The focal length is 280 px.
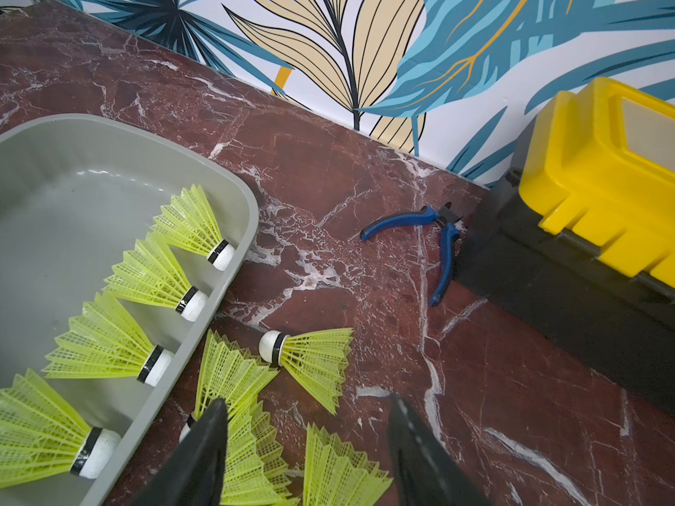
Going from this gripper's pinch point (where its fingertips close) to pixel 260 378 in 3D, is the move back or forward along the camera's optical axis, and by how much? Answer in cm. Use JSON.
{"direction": "forward", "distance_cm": 11.1}

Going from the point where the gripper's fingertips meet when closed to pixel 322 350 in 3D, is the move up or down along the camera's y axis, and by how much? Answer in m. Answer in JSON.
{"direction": "down", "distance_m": 0.021}

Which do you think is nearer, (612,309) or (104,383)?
(104,383)

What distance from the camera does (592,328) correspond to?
0.303 m

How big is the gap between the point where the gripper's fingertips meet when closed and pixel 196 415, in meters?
0.153

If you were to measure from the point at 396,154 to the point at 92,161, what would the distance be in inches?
16.09

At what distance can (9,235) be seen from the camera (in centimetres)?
24.3

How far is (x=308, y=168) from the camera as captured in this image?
39.9 centimetres

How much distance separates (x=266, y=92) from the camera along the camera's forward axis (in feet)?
1.655

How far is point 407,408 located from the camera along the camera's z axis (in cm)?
8.9

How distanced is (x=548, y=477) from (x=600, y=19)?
0.440 metres

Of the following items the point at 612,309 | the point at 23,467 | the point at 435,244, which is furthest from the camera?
the point at 435,244

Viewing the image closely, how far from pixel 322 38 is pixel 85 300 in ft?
1.448

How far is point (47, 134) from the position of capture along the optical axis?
0.834 feet

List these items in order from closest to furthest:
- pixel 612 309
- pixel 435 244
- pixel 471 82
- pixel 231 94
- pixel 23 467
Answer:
pixel 23 467
pixel 612 309
pixel 435 244
pixel 471 82
pixel 231 94

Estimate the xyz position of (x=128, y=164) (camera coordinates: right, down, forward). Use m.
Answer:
(-0.233, -0.092, 0.291)

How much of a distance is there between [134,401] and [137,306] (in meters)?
0.076

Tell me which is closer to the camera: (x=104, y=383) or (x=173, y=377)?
(x=173, y=377)

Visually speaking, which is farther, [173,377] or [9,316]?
[9,316]

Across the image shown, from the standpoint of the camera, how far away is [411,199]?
416 millimetres

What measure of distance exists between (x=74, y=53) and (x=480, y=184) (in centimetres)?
69.5

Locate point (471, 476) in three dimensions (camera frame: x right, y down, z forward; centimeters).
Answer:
(11.1, 17.5, 25.4)

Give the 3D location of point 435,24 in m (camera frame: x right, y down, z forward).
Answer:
(0.124, -0.276, 0.381)

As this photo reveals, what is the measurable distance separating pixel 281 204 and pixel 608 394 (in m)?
0.402

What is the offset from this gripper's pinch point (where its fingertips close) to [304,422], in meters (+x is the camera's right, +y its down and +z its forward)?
(-0.018, 0.083, 0.143)

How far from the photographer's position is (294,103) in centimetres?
50.4

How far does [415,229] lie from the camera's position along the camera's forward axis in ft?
1.270
